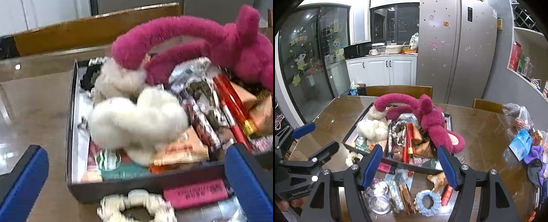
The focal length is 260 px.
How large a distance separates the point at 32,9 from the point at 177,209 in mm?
1620

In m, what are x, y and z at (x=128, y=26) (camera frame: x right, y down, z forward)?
(-0.018, -0.196, 0.583)

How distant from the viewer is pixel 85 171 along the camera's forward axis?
284 mm

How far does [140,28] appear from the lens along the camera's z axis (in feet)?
0.967

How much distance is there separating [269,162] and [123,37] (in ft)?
0.748

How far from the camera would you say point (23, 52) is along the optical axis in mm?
530

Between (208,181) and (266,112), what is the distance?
0.353ft

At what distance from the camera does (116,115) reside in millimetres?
252

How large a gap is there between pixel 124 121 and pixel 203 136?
0.276 feet

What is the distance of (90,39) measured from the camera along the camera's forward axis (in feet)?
1.892

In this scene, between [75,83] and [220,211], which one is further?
[75,83]

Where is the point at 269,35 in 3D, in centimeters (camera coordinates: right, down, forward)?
(31.1, -16.7, 52.5)

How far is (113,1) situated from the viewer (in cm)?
118.9

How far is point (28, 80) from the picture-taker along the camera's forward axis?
421 millimetres

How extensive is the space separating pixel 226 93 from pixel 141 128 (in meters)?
0.116

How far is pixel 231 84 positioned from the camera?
12.16 inches

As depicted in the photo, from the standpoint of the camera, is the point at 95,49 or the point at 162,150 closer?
the point at 162,150

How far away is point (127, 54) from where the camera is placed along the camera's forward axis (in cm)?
29.4

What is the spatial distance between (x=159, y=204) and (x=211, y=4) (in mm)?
1299

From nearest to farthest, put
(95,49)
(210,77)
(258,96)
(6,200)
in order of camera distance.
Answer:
(6,200), (258,96), (210,77), (95,49)

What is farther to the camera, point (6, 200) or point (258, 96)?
point (258, 96)

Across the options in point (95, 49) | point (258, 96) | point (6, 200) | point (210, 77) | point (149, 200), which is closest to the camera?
point (6, 200)

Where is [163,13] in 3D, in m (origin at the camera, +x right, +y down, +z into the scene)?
(0.063, -0.226, 0.571)
